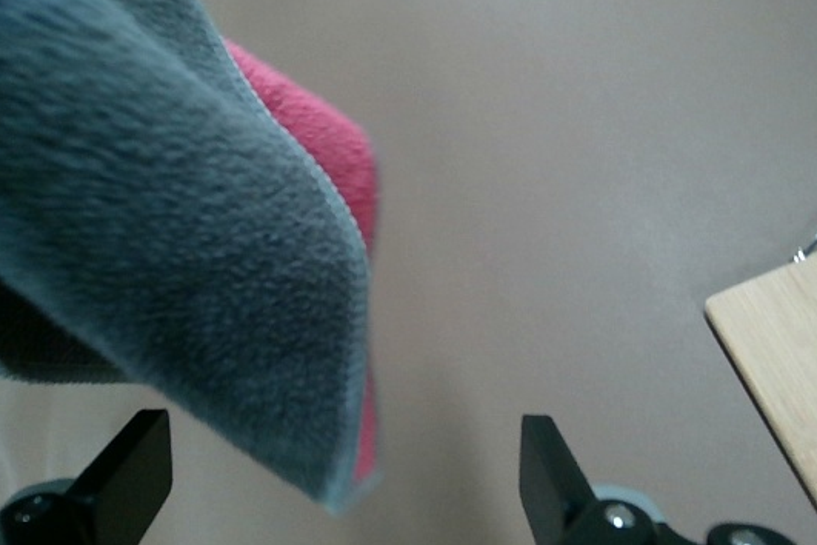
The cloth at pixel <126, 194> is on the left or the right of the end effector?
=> Left.
